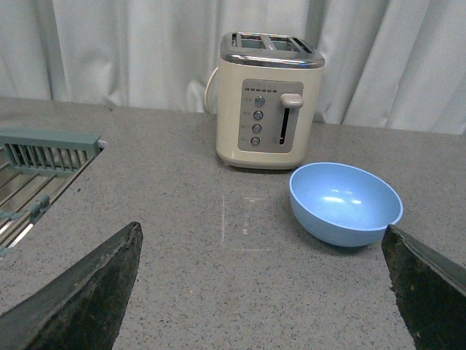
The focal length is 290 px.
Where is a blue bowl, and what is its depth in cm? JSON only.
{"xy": [346, 207], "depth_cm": 41.7}
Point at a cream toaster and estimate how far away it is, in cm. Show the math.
Position in the image: (269, 72)
Edges: (218, 97), (314, 105)
Size in the image = sqrt((314 - 218)^2 + (105 - 97)^2) = 96 px
Physical size: about 14.4 cm
Distance = focal length * physical size / size in the image = 290 * 14.4 / 96 = 43.5 cm
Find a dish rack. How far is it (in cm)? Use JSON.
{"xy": [41, 160], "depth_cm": 59.7}
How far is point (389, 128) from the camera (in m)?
0.708
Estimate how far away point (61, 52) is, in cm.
64.2
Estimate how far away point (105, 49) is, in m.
0.652
